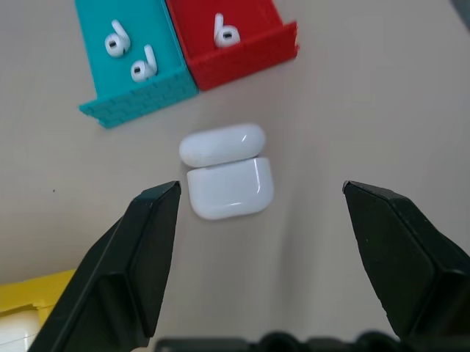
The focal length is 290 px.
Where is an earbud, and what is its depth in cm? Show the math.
Position in the image: (116, 42)
Edge pixels: (105, 46), (125, 32)
Size in the image = √((125 − 105)² + (46 − 32)²) = 24 px
Actual size ≈ 1.7 cm
Distance from the camera = focal length × actual size / size in the image = 290 × 1.7 / 24 = 20.5 cm
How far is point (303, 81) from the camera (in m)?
0.19
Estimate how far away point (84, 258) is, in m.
0.06
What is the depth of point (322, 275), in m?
0.16
